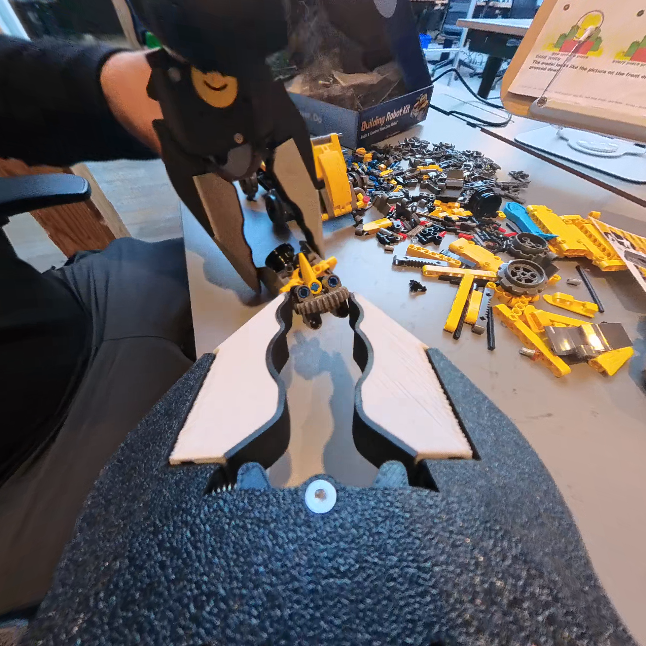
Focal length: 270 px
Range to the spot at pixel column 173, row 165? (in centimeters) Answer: From where the picture was taken, the spot at pixel column 173, row 165 is about 17 centimeters away.
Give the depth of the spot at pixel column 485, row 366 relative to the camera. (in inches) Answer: The distance between the lens and the spot at pixel column 485, row 366 is 8 inches.
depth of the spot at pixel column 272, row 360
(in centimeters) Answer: The spot at pixel column 272, row 360 is at a depth of 9 centimeters.
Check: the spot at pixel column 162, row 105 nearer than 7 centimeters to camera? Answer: no
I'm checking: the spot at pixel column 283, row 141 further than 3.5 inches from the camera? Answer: yes
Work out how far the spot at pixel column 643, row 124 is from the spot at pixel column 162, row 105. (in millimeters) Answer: Taking depth into account, the spot at pixel column 643, row 124 and the spot at pixel column 162, row 105 are 560 millimeters apart.
